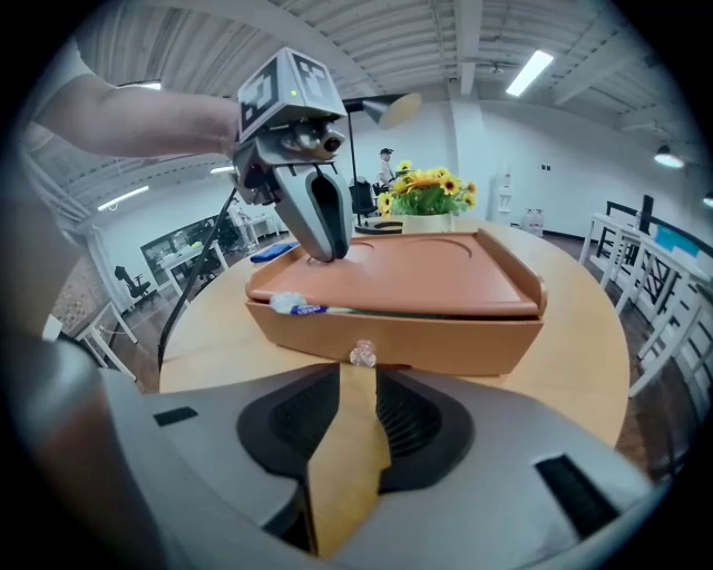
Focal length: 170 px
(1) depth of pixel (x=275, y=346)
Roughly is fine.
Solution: 17 centimeters
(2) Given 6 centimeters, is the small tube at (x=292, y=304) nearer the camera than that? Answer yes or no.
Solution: No
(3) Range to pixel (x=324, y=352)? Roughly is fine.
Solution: 15 centimeters
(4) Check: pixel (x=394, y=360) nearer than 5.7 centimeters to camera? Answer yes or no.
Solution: No
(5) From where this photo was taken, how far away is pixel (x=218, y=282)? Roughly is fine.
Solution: 39 centimeters
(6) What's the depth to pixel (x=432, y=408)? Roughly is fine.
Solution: 6 centimeters
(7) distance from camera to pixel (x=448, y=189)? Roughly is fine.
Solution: 24 centimeters
